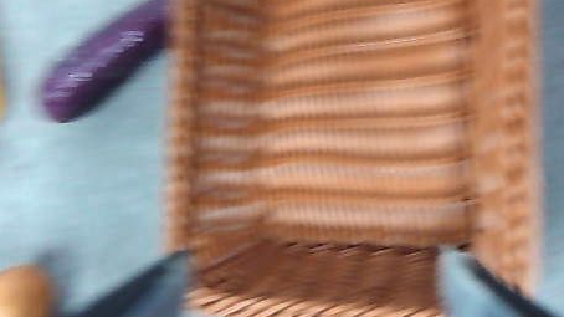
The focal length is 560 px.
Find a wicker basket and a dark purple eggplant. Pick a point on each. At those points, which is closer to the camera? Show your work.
Wicker basket: at (354, 103), depth ≈ 32.5 cm
Dark purple eggplant: at (113, 51), depth ≈ 37.4 cm
Depths: 32.5 < 37.4
Closer: wicker basket
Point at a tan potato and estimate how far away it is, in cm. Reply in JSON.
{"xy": [6, 306], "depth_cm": 37.6}
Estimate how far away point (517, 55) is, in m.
0.237
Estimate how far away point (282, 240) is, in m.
0.337
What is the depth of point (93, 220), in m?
0.411
